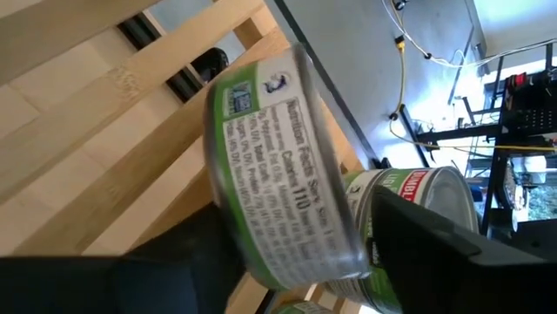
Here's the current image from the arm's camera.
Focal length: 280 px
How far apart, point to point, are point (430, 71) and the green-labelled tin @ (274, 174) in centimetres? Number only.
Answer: 340
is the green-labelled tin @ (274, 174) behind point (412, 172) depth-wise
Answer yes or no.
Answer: No.
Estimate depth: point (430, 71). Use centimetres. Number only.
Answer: 294
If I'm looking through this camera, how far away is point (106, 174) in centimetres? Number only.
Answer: 11
